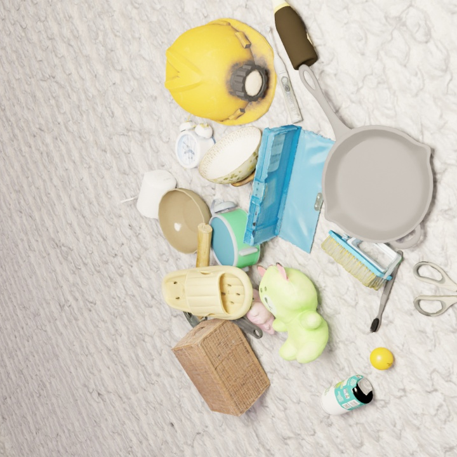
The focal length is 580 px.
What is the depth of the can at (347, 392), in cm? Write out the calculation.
Opposite edges: (321, 406), (371, 384)
Actual size parallel to the image plane ≈ 10.2 cm
Size in pixels = sqrt((371 - 321)^2 + (406 - 384)^2) = 55 px
Depth = focal length * actual size / size in pixels = 580 * 10.2 / 55 = 107.6 cm
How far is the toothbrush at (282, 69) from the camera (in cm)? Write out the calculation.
Opposite edges: (267, 27), (298, 123)
Actual size parallel to the image plane ≈ 18.2 cm
Size in pixels = sqrt((298 - 267)^2 + (123 - 27)^2) = 101 px
Depth = focal length * actual size / size in pixels = 580 * 18.2 / 101 = 104.5 cm
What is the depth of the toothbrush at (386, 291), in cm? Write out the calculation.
Opposite edges: (400, 250), (372, 332)
Actual size parallel to the image plane ≈ 15.0 cm
Size in pixels = sqrt((400 - 372)^2 + (332 - 250)^2) = 87 px
Depth = focal length * actual size / size in pixels = 580 * 15.0 / 87 = 100.0 cm
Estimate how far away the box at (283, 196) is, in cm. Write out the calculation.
Opposite edges: (287, 125), (264, 242)
Actual size parallel to the image plane ≈ 21.9 cm
Size in pixels = sqrt((287 - 264)^2 + (242 - 125)^2) = 119 px
Depth = focal length * actual size / size in pixels = 580 * 21.9 / 119 = 106.7 cm
